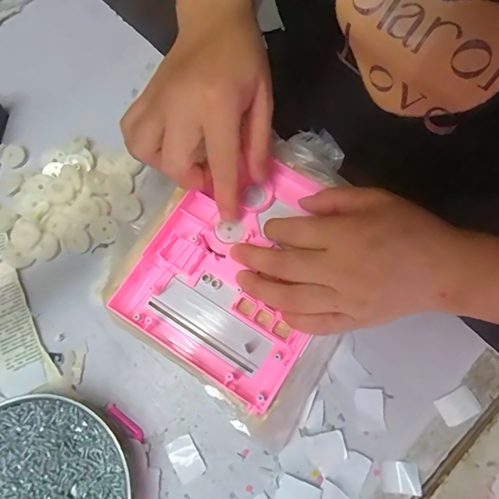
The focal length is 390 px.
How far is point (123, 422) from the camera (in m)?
0.29
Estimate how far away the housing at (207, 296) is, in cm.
28.8
